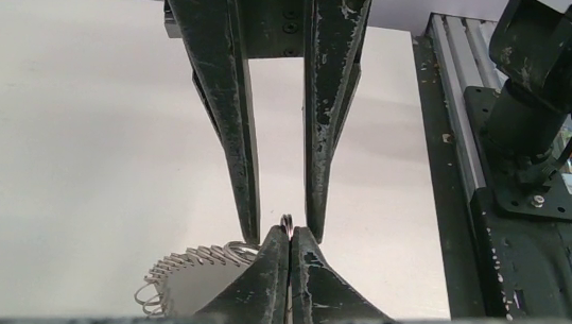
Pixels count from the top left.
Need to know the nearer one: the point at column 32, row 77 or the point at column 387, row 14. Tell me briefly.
Closer: the point at column 32, row 77

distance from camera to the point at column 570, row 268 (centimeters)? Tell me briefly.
Looks like 34 centimeters.

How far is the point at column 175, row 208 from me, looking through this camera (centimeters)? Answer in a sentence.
I'd estimate 38 centimeters.

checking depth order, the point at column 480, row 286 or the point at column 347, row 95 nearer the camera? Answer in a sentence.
The point at column 347, row 95 sits closer.

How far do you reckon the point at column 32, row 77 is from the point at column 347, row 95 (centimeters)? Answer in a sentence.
The distance is about 48 centimeters.

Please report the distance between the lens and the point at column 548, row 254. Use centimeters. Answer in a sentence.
I'd say 35 centimeters.

